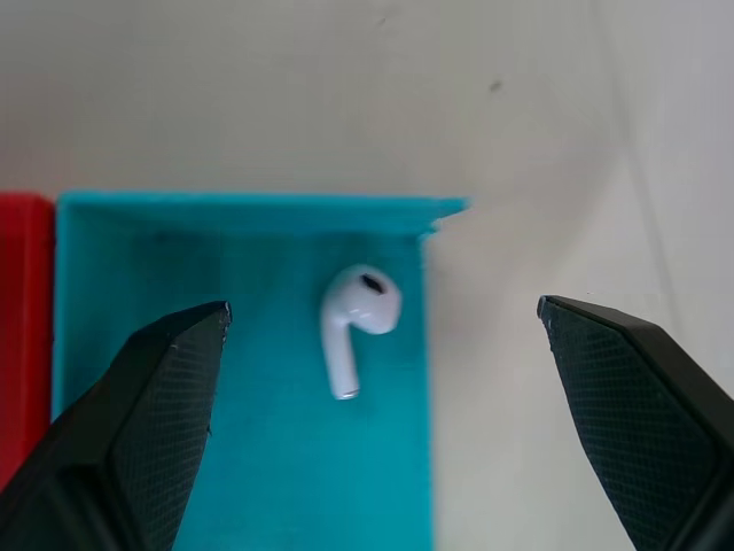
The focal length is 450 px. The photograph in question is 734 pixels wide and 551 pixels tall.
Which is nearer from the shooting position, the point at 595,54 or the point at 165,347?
the point at 165,347

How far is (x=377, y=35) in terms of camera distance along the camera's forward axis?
13.8cm

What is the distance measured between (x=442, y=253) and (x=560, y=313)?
47 millimetres

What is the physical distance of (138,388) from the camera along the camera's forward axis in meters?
0.063

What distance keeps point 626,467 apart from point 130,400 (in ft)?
0.249

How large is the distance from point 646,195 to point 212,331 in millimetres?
152

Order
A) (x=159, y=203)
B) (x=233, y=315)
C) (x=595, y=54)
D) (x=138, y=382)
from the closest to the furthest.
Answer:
1. (x=138, y=382)
2. (x=159, y=203)
3. (x=233, y=315)
4. (x=595, y=54)

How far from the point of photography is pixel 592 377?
82 millimetres

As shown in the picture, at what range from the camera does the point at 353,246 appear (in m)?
0.129

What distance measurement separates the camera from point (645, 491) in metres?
0.068

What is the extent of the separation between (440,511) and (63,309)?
11.4 centimetres

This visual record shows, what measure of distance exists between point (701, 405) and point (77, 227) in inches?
4.32

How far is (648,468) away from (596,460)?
0.046ft

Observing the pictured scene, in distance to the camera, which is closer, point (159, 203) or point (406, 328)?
point (159, 203)

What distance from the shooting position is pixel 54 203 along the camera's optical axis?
87 millimetres

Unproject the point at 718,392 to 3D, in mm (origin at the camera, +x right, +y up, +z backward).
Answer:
(51, -17, -63)

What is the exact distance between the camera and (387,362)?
130 mm

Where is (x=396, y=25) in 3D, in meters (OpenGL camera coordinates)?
(0.011, 0.077, -0.140)

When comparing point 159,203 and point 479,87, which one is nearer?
point 159,203

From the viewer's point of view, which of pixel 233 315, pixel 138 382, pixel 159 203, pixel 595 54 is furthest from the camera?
pixel 595 54

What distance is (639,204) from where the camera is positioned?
0.157 metres

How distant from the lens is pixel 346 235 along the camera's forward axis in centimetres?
12.9

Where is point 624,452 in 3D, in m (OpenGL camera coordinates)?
(0.043, -0.029, -0.072)
